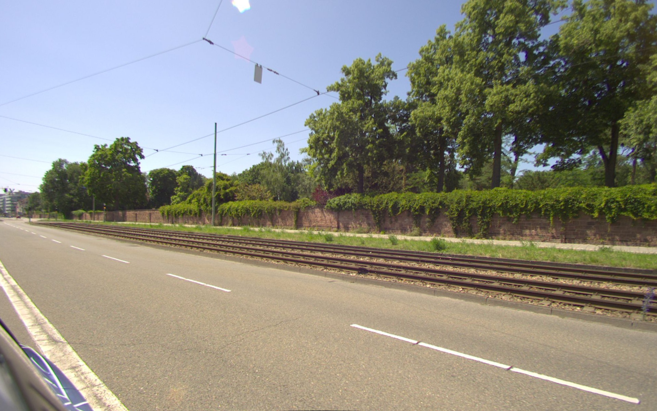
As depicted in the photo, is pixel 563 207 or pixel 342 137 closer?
pixel 563 207

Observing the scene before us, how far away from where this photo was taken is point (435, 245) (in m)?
13.9

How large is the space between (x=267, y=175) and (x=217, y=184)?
15.7 metres

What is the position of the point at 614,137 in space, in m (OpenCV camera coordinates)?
(19.53, -4.38, 22.90)

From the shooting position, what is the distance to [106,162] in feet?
227

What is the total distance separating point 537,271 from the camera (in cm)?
922

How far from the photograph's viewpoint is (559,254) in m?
11.2

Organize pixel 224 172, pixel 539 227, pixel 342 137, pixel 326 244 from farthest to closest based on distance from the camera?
pixel 224 172, pixel 342 137, pixel 539 227, pixel 326 244

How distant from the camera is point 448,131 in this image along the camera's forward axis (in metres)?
26.8

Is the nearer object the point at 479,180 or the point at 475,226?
the point at 475,226

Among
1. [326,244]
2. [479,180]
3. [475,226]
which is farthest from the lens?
[479,180]

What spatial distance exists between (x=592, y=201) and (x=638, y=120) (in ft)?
21.4

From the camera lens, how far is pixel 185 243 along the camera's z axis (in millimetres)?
17113

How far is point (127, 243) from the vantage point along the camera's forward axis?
60.3 feet

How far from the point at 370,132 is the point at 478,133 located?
27.8 ft

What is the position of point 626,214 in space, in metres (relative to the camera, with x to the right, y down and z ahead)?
(14.02, 0.47, 15.80)

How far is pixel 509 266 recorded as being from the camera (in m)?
9.72

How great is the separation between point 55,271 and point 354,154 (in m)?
25.7

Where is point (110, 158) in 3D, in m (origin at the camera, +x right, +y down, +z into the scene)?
(-42.22, -8.80, 67.54)

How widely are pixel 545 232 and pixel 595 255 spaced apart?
26.1 feet

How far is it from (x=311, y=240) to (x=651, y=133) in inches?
698

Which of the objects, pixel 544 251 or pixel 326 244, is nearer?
pixel 544 251

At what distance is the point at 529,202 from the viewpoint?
59.8ft
